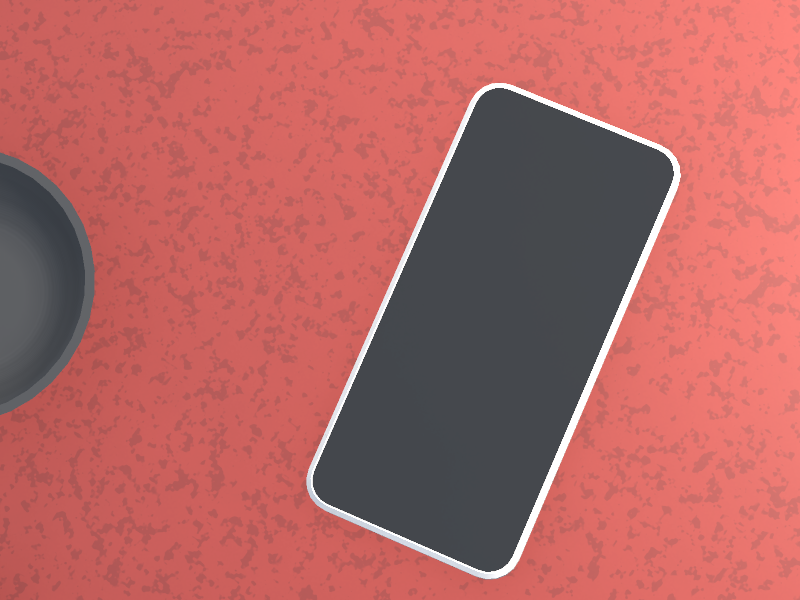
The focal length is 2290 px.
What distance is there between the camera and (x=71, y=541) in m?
0.71

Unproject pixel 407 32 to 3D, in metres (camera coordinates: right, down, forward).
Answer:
(0.002, -0.085, 0.725)

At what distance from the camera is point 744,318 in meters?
0.70

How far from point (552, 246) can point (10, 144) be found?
0.18 m

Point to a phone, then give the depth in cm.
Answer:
(493, 330), 70.0 cm

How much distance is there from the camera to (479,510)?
69.1cm

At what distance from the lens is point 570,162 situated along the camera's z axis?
706mm

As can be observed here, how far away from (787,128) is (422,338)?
0.13 m

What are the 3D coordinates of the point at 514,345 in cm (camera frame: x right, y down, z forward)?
(3.5, 1.4, 69.9)

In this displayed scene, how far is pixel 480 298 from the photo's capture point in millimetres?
702

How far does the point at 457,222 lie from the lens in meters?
0.71

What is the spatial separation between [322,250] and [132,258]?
0.197 ft

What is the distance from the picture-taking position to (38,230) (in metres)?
0.72

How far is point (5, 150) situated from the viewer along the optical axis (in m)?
0.73

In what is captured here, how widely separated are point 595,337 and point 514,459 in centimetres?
4.5
